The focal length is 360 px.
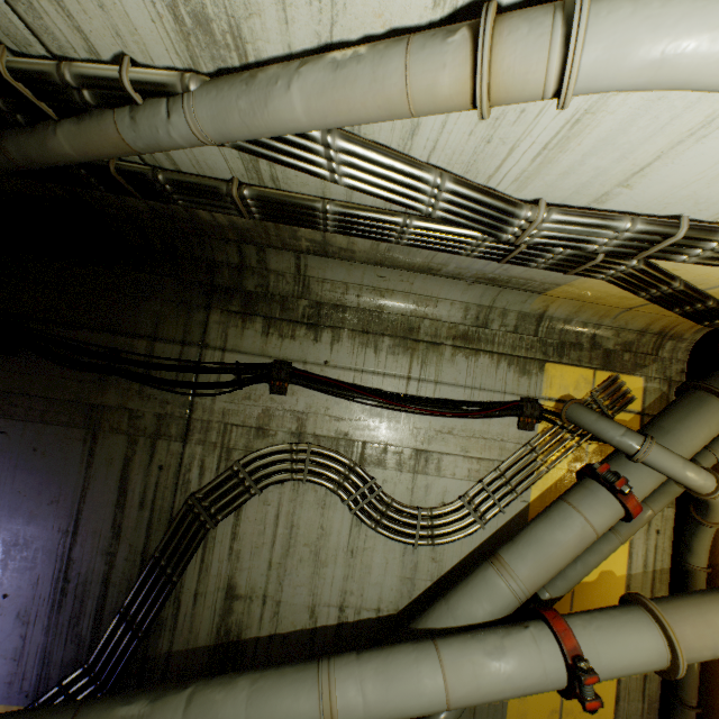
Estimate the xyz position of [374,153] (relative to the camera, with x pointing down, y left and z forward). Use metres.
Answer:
(-1.08, -0.08, 1.89)

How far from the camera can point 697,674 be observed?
410cm

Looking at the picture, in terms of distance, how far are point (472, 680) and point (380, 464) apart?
6.63 ft

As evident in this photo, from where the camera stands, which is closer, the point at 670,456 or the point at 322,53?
the point at 322,53

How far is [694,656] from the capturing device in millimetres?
3139

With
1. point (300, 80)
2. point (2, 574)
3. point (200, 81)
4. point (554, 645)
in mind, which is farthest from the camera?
point (2, 574)

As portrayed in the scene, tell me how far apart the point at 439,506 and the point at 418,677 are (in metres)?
1.63

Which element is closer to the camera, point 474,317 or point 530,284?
point 530,284

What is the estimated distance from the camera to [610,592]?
14.3 feet

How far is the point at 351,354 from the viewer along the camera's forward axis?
169 inches

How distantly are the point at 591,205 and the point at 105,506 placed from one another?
5302mm

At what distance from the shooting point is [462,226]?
2477mm

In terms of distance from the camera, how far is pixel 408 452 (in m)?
4.28

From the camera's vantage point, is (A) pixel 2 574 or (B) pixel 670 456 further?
(A) pixel 2 574

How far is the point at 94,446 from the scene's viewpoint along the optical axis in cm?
402

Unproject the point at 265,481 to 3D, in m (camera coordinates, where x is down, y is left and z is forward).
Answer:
(1.38, 1.06, 4.06)

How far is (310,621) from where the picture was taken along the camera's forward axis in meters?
4.07

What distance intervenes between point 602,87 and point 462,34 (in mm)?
486

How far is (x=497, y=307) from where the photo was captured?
14.3 feet

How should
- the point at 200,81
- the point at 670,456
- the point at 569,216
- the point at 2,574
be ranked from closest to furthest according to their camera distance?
the point at 200,81 → the point at 569,216 → the point at 670,456 → the point at 2,574

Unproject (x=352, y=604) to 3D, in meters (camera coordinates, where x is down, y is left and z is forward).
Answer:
(2.81, 0.08, 4.12)

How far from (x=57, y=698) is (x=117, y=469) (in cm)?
239

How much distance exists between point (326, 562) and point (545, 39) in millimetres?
4584
